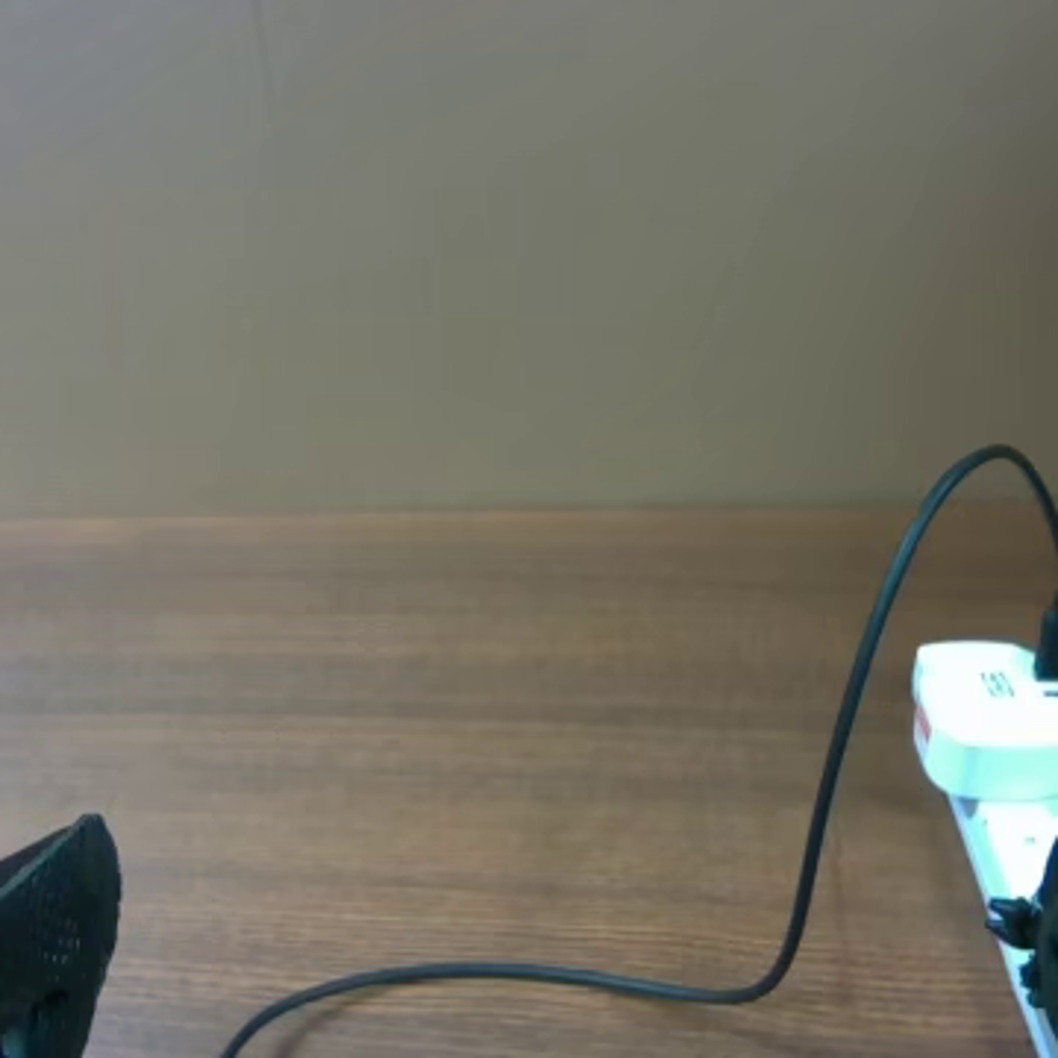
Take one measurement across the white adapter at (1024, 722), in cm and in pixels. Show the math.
True span ~ 5.3 cm
Endpoints: (1024, 650), (1024, 797)
Span in pixels = 797 - 650 = 147 px
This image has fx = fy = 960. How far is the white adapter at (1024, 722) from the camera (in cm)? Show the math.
Depth = focal length * true span / span in pixels = 960 * 5.3 / 147 = 34.6 cm
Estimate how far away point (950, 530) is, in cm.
57.5
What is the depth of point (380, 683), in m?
0.46
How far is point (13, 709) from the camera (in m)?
0.46
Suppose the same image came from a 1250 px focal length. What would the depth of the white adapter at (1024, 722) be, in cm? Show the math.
Depth = focal length * true span / span in pixels = 1250 * 5.3 / 147 = 45.1 cm
